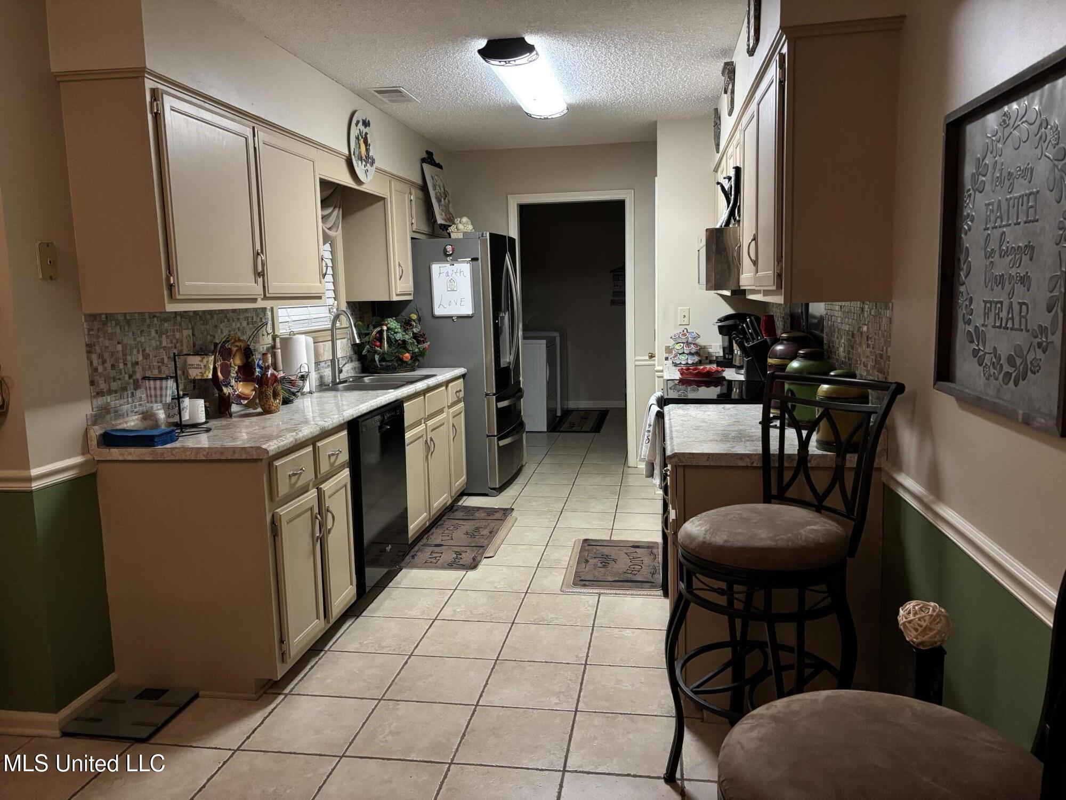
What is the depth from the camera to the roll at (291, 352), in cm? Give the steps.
Edges: (292, 335), (292, 374)
Actual size parallel to the image plane ≈ 20.4 cm
Size in pixels = 374 - 335 = 39 px
Focal length ≈ 800 px
Depth = focal length · actual size / size in pixels = 800 · 20.4 / 39 = 418.5 cm
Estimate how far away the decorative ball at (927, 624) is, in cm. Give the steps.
Edges: (898, 624), (951, 624)
Actual size parallel to the image plane ≈ 11.2 cm
Size in pixels = 951 - 898 = 53 px
Depth = focal length · actual size / size in pixels = 800 · 11.2 / 53 = 169.1 cm
